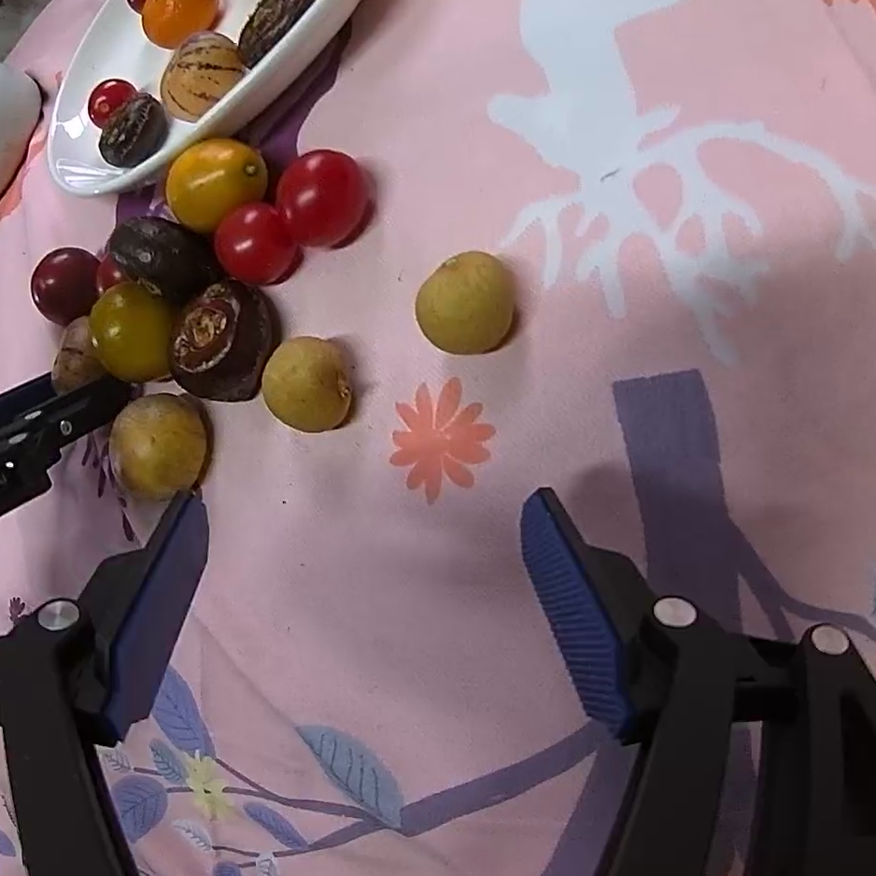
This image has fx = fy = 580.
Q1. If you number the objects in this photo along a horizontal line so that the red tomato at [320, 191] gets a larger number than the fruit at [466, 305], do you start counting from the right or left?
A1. Right.

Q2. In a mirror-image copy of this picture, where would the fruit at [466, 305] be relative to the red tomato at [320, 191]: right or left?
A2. Left.

